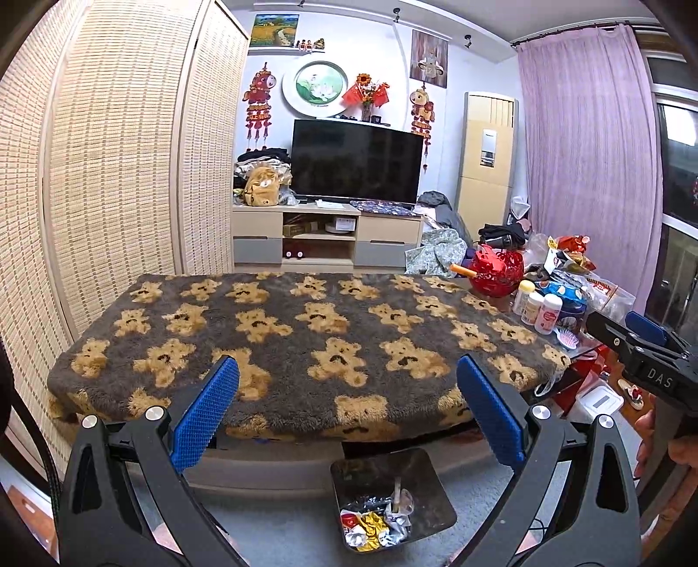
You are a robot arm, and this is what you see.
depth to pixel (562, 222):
1.6 metres
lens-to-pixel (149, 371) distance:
0.3 metres
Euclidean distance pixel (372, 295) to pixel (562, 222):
1.9 metres
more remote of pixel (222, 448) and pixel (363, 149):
pixel (363, 149)
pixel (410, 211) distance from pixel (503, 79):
1.8 metres
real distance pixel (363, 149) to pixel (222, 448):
2.1 metres
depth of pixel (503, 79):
1.8 metres
